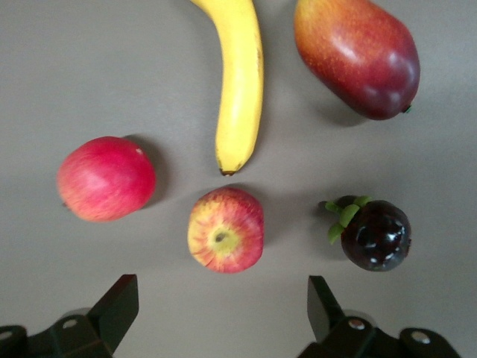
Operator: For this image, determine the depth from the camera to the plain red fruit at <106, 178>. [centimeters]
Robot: About 22.9 cm.
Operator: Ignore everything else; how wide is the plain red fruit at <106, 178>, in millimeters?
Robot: About 77 mm.
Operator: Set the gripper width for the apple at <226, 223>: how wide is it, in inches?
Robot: About 2.5 in.
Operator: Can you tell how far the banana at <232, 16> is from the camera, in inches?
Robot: About 8.9 in.
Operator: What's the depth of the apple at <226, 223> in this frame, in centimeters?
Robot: About 23.7 cm.
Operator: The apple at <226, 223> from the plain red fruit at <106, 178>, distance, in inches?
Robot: About 4.0 in.
